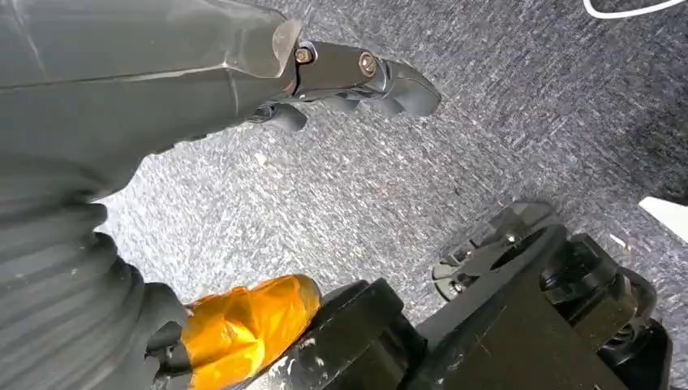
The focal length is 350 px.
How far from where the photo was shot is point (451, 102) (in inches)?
13.69

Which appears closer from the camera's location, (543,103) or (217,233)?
(543,103)

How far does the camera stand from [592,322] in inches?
5.29

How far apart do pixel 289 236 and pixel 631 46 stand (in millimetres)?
426

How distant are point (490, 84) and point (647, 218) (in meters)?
0.17

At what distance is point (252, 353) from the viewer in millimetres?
102

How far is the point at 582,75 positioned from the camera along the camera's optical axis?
0.29 metres

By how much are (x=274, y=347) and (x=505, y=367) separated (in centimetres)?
7.8

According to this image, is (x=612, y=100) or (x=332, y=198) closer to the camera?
(x=612, y=100)

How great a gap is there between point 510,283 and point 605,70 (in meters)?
0.24

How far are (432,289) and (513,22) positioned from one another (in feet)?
0.93

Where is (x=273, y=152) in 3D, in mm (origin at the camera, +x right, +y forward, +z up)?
(-111, 484, 67)

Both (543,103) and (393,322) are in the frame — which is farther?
(543,103)

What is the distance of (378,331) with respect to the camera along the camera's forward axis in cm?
11.7

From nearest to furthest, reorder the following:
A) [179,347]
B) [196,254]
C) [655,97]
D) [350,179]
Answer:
[179,347] → [655,97] → [350,179] → [196,254]

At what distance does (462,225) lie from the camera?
0.37m

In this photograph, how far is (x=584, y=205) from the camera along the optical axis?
31.0 centimetres

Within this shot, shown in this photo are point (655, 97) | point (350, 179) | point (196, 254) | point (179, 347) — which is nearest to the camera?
point (179, 347)

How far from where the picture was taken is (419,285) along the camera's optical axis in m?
0.42

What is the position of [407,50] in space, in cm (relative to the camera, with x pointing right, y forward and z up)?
(5.6, 35.6, 15.3)

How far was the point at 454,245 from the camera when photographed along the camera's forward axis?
38.2 centimetres

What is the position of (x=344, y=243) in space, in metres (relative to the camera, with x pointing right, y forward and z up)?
(-0.011, 0.459, -0.055)

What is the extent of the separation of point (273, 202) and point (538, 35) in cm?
37.4
